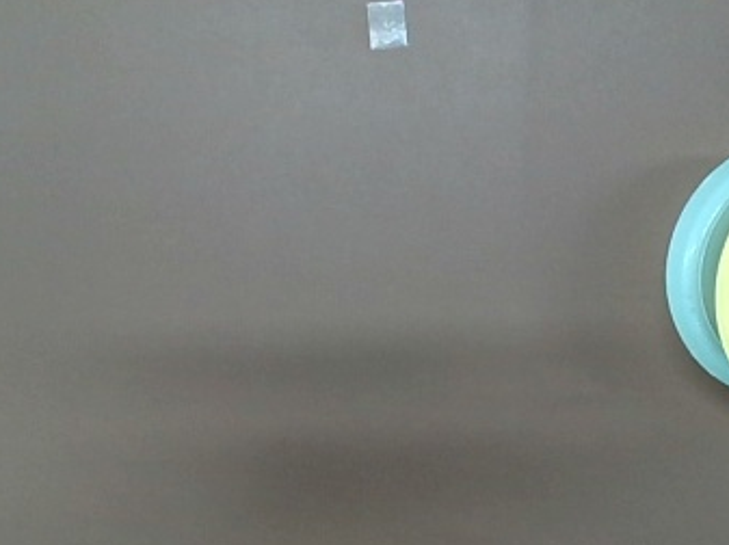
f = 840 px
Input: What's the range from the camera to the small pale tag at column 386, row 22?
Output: approximately 21.4 inches
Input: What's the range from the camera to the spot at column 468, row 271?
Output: approximately 22.3 inches
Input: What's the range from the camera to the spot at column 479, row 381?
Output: approximately 22.7 inches
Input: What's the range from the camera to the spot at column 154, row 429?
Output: approximately 23.3 inches
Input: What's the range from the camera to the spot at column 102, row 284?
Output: approximately 22.7 inches
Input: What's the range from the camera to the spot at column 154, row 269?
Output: approximately 22.6 inches
